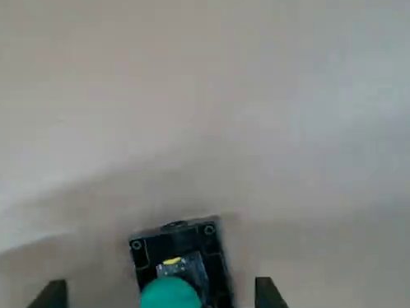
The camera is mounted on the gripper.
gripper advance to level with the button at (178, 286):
5cm.
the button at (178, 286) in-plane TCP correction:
1cm to the right, then 3cm down.
